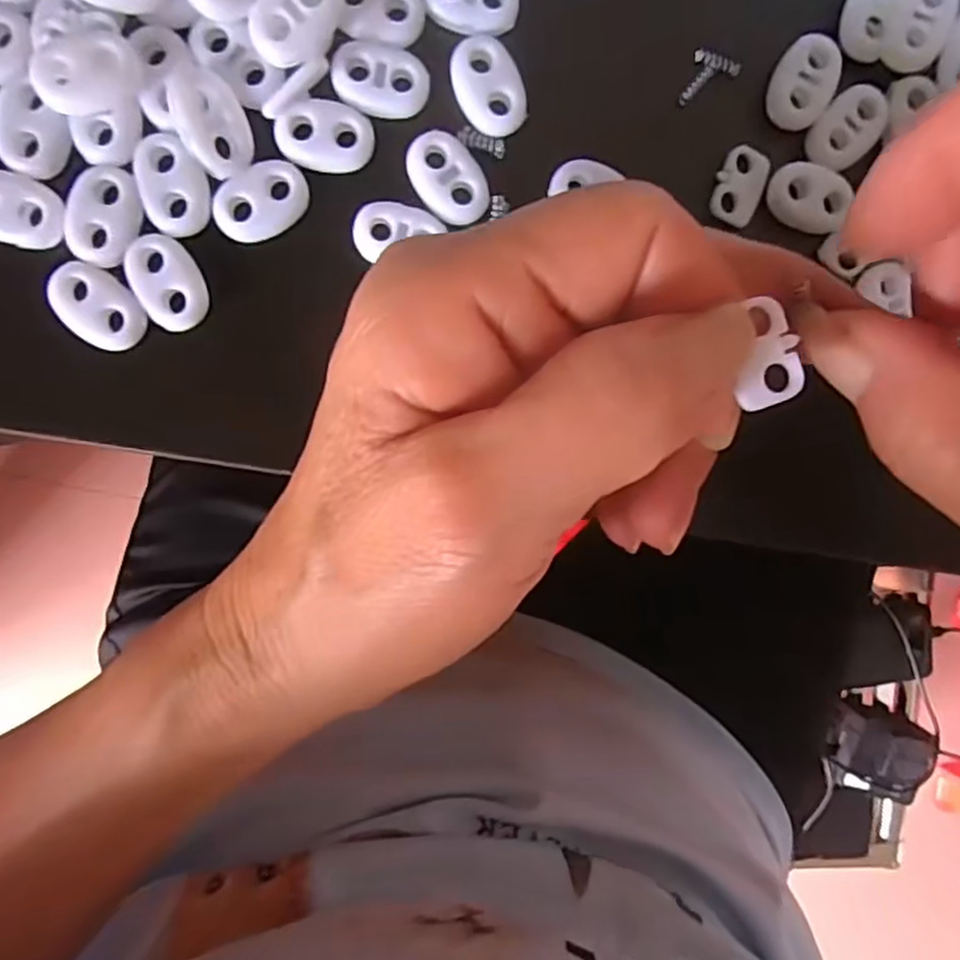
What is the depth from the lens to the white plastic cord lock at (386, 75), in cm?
16.5
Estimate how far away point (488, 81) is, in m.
0.17
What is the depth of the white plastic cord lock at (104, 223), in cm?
16.2
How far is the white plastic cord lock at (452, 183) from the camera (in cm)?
17.0
